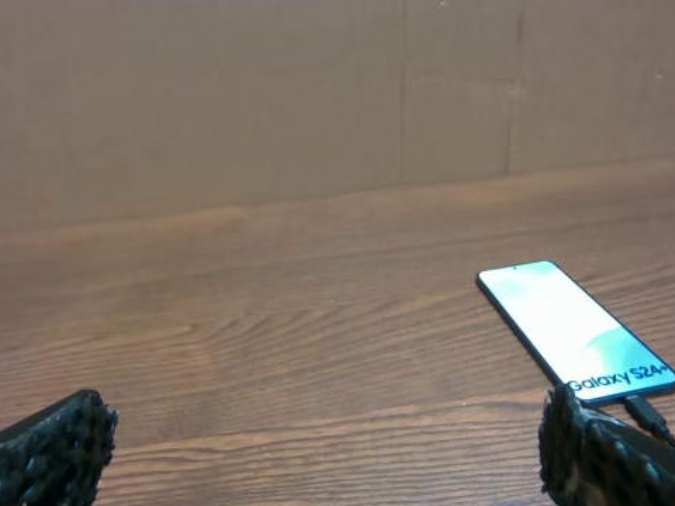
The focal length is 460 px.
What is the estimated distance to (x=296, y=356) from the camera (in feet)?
1.17

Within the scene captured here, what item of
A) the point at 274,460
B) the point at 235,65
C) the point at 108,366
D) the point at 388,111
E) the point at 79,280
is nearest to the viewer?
the point at 274,460

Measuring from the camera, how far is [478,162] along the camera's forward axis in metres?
0.63

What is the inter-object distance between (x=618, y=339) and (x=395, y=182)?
363 millimetres

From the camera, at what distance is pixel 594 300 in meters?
0.37

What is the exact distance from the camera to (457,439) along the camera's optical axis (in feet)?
0.92

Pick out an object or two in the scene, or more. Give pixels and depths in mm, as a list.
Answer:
- brown cardboard wall (301, 97): 567 mm

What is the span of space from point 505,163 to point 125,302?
0.51 meters

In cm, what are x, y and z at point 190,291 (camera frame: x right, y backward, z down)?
(-14.3, -44.4, 3.8)

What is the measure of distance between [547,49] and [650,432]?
0.47 metres

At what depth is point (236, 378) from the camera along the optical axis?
339 millimetres

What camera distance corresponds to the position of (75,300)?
448mm

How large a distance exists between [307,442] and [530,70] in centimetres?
52.9

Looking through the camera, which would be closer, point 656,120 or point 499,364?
point 499,364

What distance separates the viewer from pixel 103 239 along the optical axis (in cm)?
56.0

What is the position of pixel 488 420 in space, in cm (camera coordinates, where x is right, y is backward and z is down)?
(9.6, -29.0, 10.7)

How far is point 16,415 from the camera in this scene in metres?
0.32

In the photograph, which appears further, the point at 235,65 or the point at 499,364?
the point at 235,65
